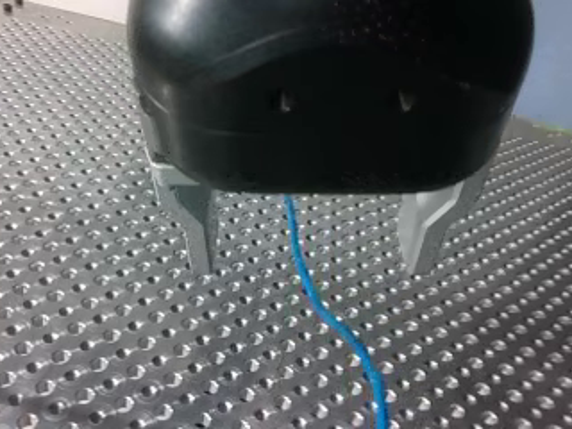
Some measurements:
[request] How far off is pixel (x=11, y=370) from whoever took this picture (m)?
[reply] 0.272
[request] From this vantage point, how far off is pixel (x=363, y=274) (m)?
[reply] 0.395
[request] Find the distance between pixel (x=147, y=326) and the camera. Measure in m.
[reply] 0.314
